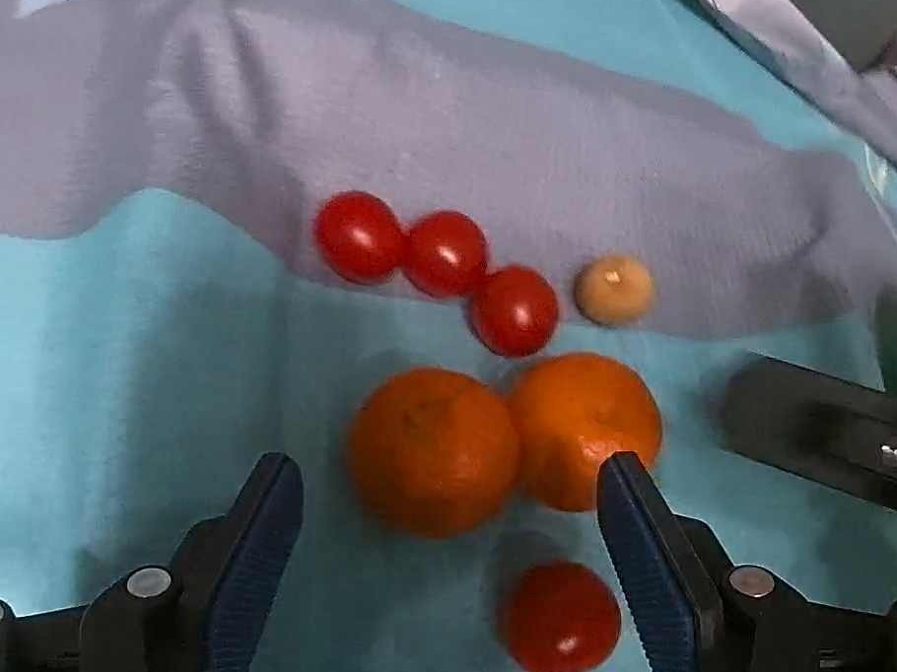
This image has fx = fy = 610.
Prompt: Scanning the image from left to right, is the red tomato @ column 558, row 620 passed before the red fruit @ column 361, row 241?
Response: No

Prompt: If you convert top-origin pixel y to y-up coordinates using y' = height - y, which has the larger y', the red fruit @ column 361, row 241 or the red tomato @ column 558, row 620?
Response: The red fruit

